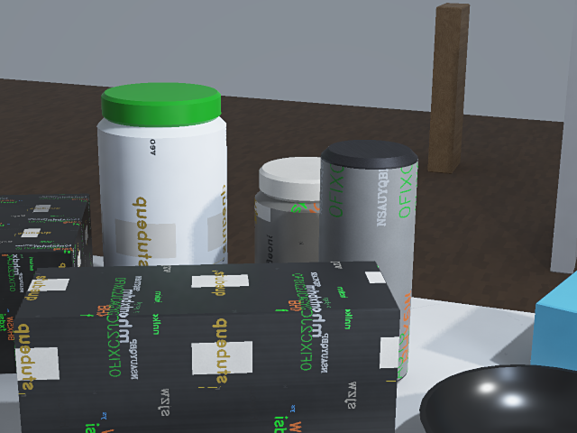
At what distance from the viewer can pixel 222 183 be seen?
1.977 feet

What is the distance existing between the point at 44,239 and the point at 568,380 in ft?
0.992

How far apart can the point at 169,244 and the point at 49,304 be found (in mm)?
163

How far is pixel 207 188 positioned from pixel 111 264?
7.6cm

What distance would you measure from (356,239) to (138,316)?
0.151 metres

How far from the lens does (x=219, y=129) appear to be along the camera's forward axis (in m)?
0.591

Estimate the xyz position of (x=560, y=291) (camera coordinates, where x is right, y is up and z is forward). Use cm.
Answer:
(15.8, -4.4, 57.4)

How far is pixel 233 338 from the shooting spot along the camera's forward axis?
42.4cm

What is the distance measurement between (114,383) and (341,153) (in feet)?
0.583

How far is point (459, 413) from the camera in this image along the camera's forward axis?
0.504 meters

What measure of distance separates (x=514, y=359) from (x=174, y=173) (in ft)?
0.760

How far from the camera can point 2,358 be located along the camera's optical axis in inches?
22.55

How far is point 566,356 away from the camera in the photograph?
0.555 meters

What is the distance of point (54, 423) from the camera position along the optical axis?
42.8cm

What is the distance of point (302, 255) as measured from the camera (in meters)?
0.625

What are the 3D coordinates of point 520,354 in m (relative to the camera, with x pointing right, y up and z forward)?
(0.142, -0.084, 0.606)

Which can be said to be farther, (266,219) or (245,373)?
(266,219)

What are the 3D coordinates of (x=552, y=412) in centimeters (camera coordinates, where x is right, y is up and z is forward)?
(13.7, -10.2, 51.4)

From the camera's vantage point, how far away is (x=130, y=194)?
1.905 feet
